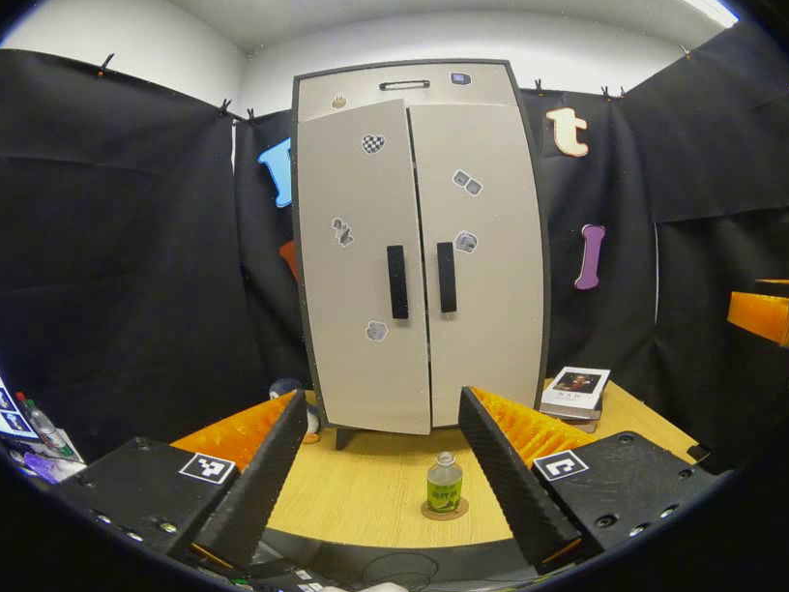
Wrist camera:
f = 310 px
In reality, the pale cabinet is forty-eight centimetres wide.
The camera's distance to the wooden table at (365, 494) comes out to forty-nine centimetres.
